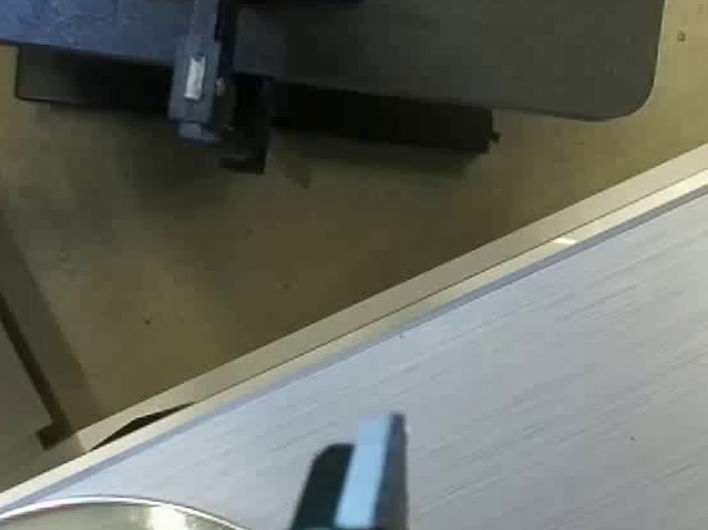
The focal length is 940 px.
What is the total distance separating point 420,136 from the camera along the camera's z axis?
123.6 cm

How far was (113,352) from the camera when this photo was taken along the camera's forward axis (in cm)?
132.4

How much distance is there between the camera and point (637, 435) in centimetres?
41.3

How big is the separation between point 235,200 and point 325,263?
0.146 meters

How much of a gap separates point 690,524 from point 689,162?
840 millimetres

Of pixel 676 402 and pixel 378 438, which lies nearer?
pixel 378 438

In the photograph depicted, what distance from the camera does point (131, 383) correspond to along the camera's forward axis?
131.9 cm

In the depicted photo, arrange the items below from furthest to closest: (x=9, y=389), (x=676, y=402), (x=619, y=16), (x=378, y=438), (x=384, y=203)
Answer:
(x=384, y=203) → (x=9, y=389) → (x=619, y=16) → (x=676, y=402) → (x=378, y=438)

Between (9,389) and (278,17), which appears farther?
(9,389)

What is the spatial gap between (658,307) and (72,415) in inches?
40.75

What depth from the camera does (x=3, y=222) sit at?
1.337 metres

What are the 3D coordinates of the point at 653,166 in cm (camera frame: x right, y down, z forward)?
(40.9, -13.7, 126.2)

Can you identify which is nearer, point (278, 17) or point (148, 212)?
point (278, 17)

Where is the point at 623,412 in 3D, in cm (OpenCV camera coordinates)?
(12.2, 6.7, 41.3)

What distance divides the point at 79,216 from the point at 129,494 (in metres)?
0.959

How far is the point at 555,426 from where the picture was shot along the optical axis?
415 millimetres

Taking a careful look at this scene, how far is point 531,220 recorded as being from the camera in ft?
4.203

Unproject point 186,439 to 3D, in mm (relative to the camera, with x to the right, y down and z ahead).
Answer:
(-73, 78, 426)

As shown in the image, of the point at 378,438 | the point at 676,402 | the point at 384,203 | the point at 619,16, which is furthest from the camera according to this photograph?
the point at 384,203

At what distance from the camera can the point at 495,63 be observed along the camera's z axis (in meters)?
0.445

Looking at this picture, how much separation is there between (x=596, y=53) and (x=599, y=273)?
10.8 cm

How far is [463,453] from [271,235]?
0.919 m

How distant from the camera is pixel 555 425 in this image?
415 millimetres
